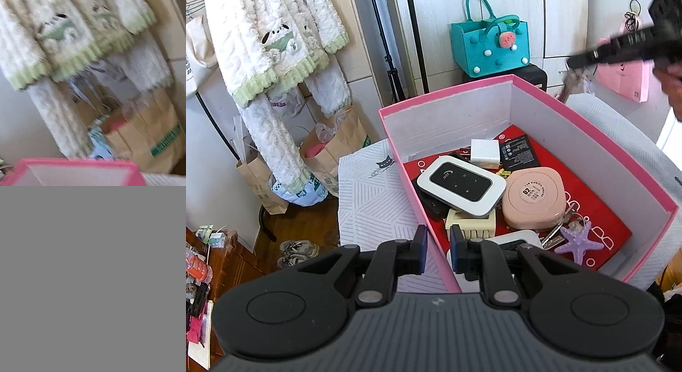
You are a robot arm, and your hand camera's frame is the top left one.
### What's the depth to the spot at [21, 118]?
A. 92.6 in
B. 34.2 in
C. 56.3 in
C

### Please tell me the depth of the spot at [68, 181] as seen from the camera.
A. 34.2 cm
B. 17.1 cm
A

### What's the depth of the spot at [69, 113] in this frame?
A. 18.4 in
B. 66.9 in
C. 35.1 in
C

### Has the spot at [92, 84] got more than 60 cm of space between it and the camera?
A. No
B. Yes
B

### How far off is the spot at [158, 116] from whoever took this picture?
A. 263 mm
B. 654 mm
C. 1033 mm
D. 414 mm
C

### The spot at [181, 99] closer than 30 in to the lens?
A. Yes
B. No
B

